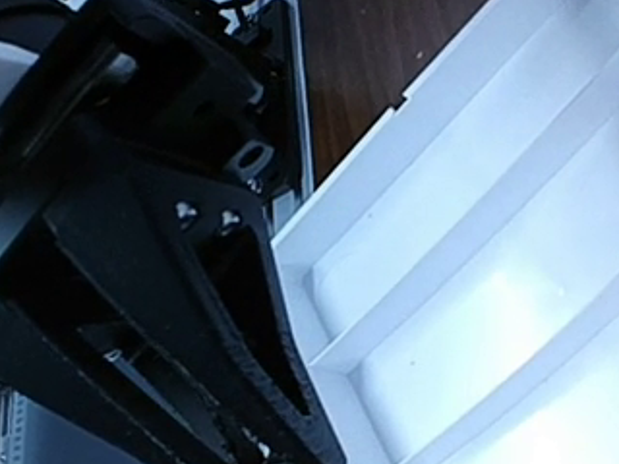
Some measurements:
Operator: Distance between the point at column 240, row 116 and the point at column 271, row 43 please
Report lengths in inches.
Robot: 16 inches
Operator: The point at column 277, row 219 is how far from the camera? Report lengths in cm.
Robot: 47 centimeters
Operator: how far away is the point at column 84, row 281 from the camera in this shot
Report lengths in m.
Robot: 0.14 meters
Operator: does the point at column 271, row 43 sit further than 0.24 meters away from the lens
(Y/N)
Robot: Y
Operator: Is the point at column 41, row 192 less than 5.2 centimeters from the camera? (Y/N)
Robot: N
